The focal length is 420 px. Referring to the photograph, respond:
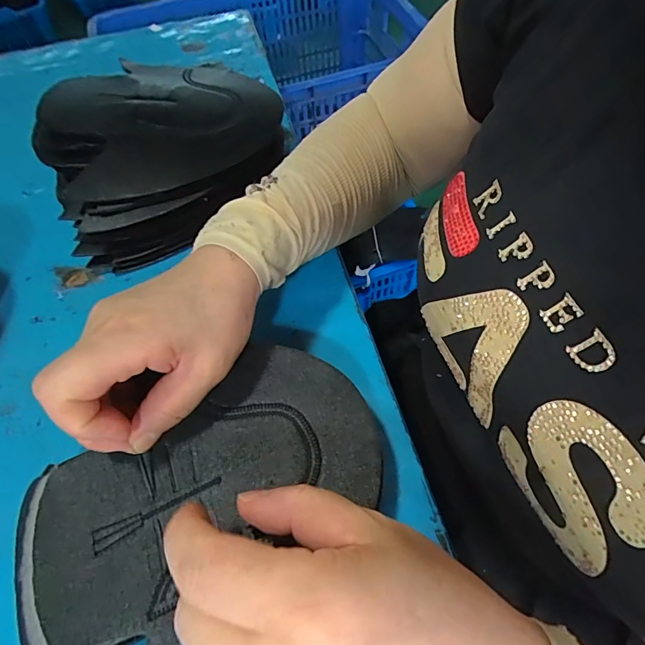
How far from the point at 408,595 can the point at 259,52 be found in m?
0.592

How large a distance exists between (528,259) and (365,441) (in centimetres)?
12.3

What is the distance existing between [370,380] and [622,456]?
0.518 feet

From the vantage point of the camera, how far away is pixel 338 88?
2.279 ft

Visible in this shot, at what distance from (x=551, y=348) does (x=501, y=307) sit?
26mm

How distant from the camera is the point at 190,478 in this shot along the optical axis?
0.726 ft

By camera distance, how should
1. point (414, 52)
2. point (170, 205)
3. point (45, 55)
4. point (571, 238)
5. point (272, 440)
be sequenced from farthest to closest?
point (45, 55) → point (170, 205) → point (414, 52) → point (272, 440) → point (571, 238)

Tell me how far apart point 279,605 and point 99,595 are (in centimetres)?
12.1

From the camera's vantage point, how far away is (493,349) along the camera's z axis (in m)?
0.187

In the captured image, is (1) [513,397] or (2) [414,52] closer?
(1) [513,397]

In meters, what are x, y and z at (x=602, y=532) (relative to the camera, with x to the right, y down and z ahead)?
(0.103, 0.077, 0.154)

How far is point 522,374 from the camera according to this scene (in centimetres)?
17.7

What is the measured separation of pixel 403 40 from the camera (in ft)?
2.910

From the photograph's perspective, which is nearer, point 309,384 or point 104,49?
point 309,384

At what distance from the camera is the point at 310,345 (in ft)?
1.001

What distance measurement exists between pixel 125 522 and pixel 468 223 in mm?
223

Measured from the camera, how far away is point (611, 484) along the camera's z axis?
152 mm

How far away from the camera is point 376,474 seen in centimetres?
21.8

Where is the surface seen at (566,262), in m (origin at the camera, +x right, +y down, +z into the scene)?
(0.095, -0.023, 0.163)

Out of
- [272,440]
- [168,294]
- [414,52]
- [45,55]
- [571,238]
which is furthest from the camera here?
[45,55]

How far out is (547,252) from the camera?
0.169 m

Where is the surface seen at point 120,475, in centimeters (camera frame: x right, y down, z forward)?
(-10.7, 8.1, 22.3)

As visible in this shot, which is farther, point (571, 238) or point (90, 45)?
point (90, 45)
